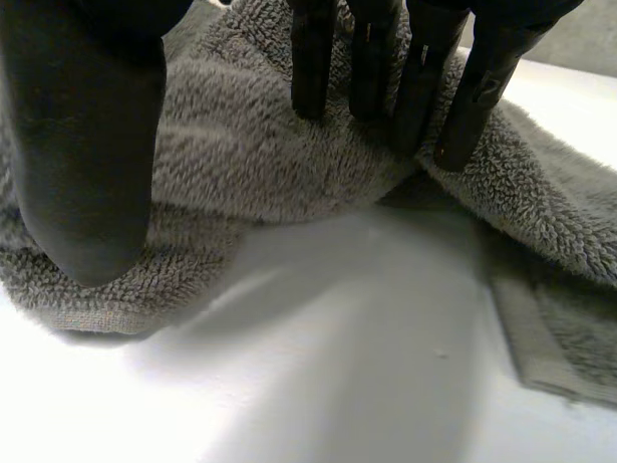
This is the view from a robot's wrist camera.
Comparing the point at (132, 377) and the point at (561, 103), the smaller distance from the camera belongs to the point at (132, 377).
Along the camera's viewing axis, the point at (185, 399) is 11.9cm out.
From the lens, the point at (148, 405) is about 11.7cm away.
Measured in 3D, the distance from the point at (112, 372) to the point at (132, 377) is 0.7cm.
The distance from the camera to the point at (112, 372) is 12.3cm.
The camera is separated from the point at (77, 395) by 11.7cm.
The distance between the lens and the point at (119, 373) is 12.3cm.
